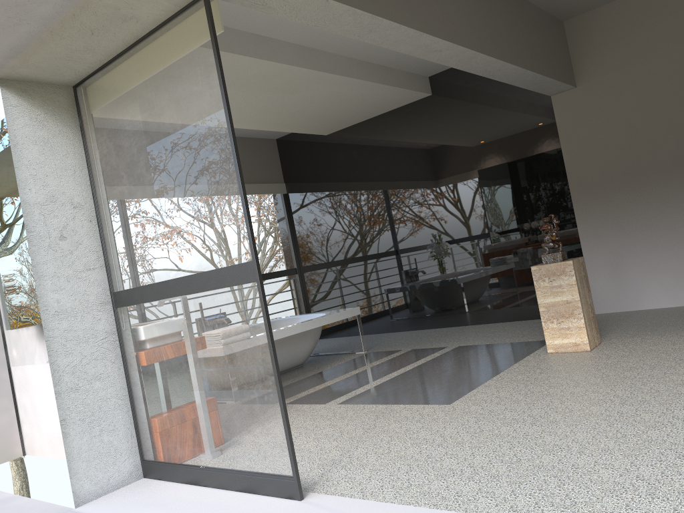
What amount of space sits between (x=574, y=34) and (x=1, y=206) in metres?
5.38

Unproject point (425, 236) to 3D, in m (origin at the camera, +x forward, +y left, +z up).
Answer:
(7.30, -1.03, 0.17)

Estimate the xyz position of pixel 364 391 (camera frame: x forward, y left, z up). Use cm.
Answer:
(456, -17, -109)

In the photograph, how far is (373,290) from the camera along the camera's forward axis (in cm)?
788

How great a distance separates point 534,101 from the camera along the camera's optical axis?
6.30 metres

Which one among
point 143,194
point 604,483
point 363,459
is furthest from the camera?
point 143,194

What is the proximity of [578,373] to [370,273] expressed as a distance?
13.8ft

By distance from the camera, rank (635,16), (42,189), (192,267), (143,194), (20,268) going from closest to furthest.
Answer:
(42,189) → (20,268) → (143,194) → (192,267) → (635,16)

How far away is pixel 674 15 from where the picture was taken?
17.8ft

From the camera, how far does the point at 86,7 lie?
2.60 m

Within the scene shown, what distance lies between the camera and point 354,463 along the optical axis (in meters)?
2.96

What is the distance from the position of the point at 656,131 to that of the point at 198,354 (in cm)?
527

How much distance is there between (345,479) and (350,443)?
54 cm

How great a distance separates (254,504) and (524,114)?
5.11 m

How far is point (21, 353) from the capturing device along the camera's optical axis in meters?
4.49

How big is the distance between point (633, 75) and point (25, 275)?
5.50 metres

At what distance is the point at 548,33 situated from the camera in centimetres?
559

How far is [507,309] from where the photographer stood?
22.1ft

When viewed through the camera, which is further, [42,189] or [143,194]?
[143,194]

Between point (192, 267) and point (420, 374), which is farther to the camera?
point (420, 374)

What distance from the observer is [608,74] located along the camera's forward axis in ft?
19.1

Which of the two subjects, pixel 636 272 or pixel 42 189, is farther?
pixel 636 272

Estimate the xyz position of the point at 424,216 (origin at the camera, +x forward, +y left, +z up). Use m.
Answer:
(7.28, -1.01, 0.42)
